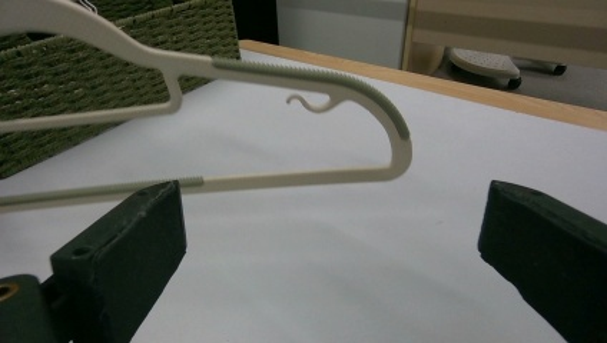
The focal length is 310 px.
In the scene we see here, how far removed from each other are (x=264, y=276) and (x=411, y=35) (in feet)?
4.833

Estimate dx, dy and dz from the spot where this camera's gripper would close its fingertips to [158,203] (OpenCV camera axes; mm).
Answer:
(-46, 0, -33)

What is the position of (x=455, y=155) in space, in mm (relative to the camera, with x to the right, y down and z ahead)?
(157, -18, 316)

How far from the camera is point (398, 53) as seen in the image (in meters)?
1.446

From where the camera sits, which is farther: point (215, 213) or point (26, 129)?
point (26, 129)

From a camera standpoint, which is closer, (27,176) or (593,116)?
(27,176)

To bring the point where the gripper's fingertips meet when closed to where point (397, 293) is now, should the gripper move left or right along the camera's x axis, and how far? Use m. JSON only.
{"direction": "right", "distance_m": 0.055}

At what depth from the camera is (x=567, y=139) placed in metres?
0.322

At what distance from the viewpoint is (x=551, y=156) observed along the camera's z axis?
0.996 feet

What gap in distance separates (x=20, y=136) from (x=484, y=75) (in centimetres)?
186.0

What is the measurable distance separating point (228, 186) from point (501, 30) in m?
1.356

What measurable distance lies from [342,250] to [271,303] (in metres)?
0.066

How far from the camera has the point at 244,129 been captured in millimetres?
388

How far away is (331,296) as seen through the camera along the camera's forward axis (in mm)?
211

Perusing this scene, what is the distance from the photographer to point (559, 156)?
0.303 meters

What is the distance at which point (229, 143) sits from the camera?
366mm

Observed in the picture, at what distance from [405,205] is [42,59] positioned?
1.333ft

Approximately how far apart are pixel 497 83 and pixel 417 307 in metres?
1.832

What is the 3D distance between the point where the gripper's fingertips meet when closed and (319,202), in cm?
16.9

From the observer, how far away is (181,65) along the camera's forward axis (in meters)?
0.162

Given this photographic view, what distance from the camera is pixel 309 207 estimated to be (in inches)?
10.86

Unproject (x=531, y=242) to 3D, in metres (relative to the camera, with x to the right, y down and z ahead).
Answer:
(0.057, 0.017, 0.077)

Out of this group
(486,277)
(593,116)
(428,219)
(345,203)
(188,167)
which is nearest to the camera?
(486,277)

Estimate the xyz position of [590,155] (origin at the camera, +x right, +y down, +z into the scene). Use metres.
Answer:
(0.281, -0.017, 0.300)

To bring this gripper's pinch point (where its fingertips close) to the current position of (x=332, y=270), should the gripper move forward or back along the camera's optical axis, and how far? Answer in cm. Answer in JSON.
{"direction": "forward", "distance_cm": 11.4}

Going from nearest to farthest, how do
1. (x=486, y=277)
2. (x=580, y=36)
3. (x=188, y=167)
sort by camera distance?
(x=486, y=277) < (x=188, y=167) < (x=580, y=36)

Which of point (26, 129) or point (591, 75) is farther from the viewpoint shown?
point (591, 75)
